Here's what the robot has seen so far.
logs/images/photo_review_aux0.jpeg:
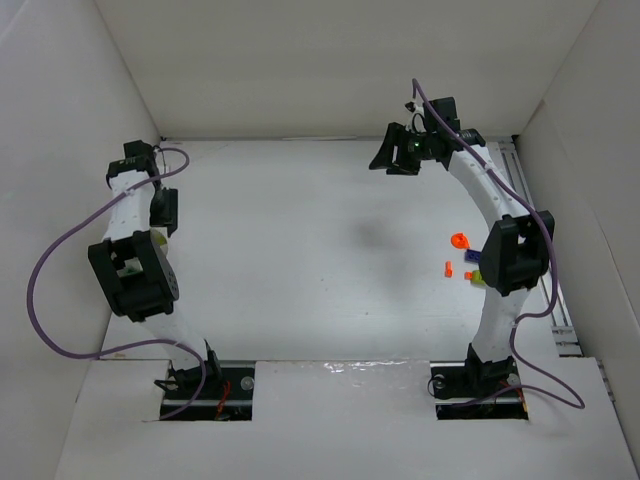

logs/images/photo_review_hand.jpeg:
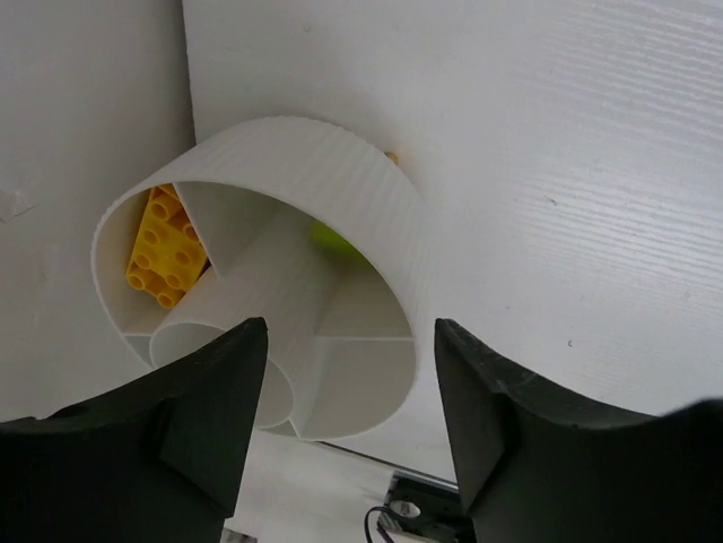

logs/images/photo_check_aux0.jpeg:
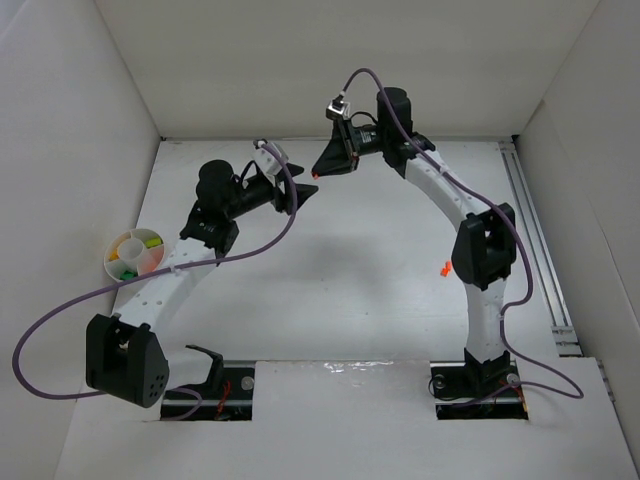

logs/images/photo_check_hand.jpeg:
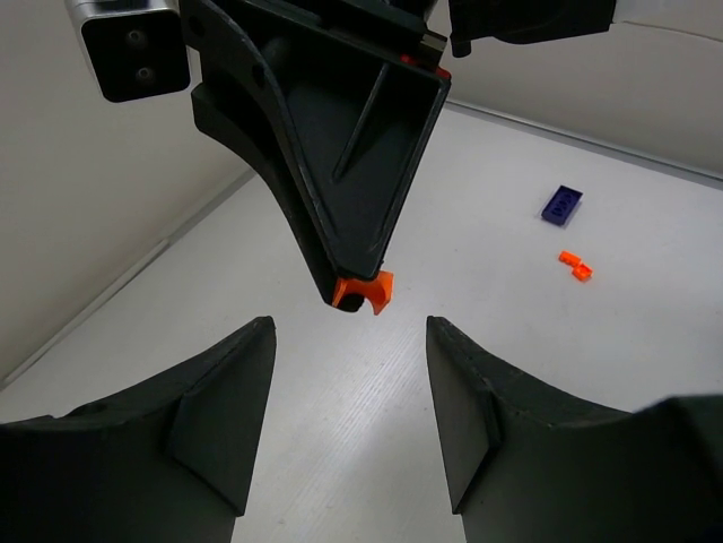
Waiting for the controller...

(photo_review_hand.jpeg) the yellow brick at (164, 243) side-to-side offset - 3.2 inches left
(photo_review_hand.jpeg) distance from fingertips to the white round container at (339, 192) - 2.0 inches
